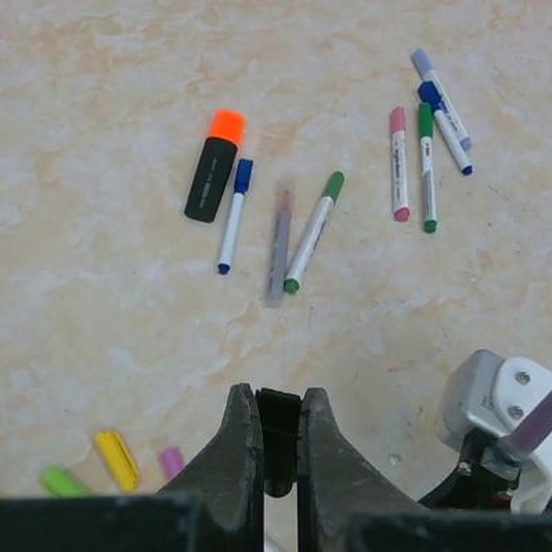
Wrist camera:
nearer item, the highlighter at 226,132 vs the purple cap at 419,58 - The highlighter
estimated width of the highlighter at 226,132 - 1.0 inches
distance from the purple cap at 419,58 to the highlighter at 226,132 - 9.1 inches
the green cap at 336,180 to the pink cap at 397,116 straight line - 4.1 inches
